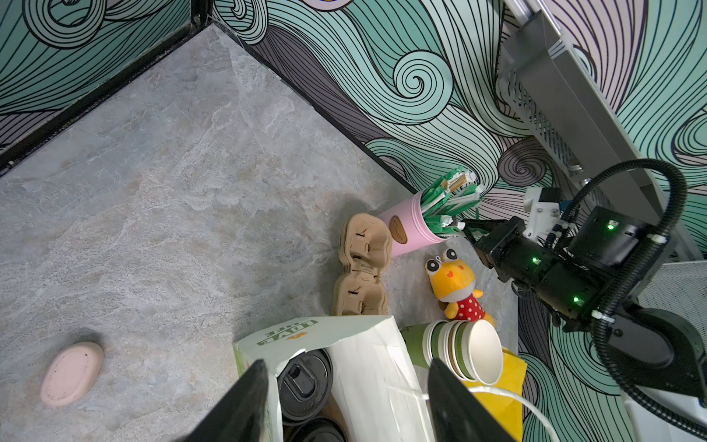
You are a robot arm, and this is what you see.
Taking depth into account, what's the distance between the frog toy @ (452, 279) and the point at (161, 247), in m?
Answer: The distance separating the frog toy @ (452, 279) and the point at (161, 247) is roughly 0.573 meters.
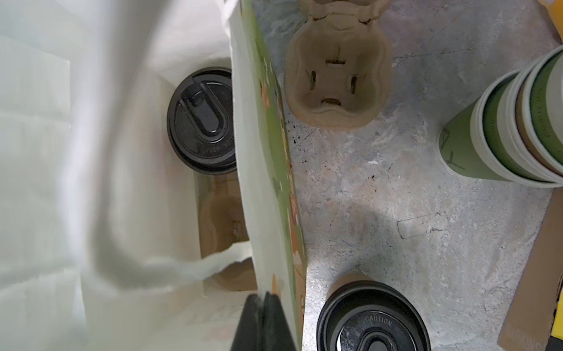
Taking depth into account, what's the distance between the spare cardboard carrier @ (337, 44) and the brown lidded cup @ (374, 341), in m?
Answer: The distance separating the spare cardboard carrier @ (337, 44) and the brown lidded cup @ (374, 341) is roughly 0.265 meters.
